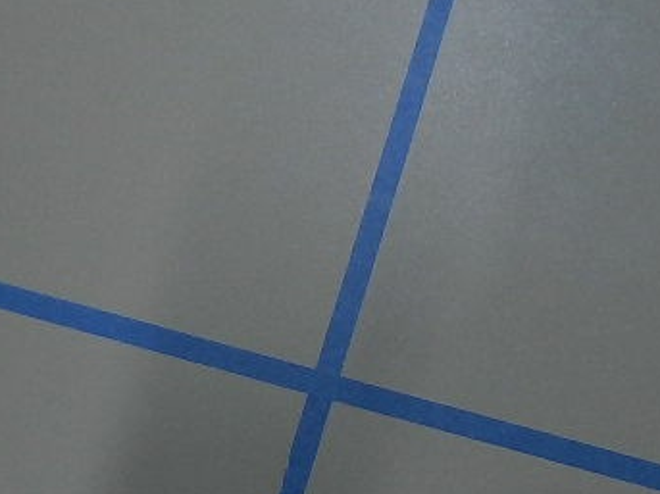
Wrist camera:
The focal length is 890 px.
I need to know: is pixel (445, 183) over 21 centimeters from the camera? Yes.
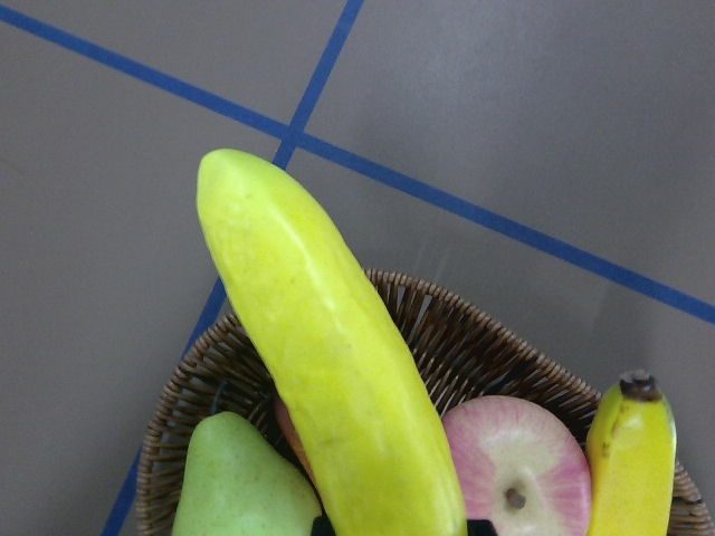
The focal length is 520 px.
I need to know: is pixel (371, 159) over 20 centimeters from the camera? Yes.
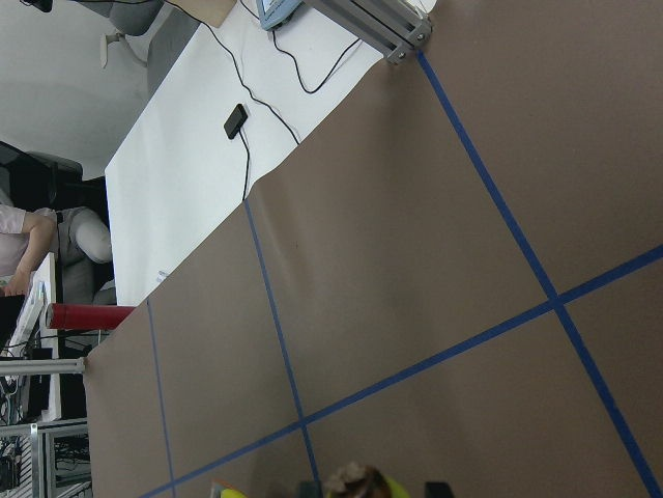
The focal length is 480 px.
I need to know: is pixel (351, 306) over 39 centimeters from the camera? Yes.
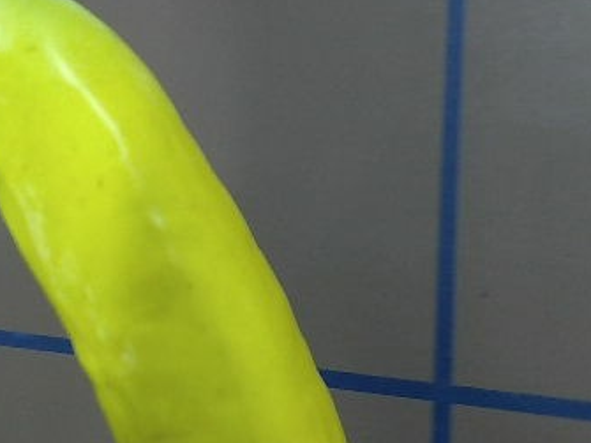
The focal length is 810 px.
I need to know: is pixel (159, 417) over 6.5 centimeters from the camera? Yes.
